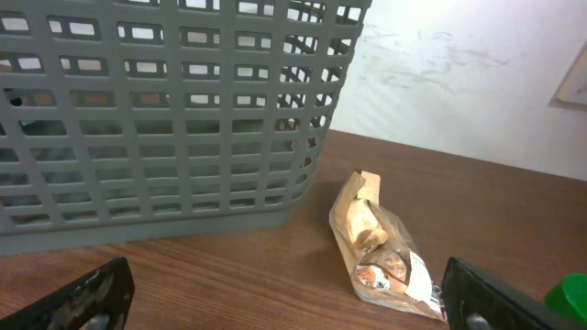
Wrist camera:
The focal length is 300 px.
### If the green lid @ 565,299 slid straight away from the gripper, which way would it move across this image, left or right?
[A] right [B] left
A

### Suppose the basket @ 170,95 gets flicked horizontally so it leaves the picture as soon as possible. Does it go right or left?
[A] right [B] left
B

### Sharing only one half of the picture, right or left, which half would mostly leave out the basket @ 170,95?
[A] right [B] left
A

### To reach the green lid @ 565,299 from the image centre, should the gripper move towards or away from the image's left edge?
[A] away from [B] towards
A

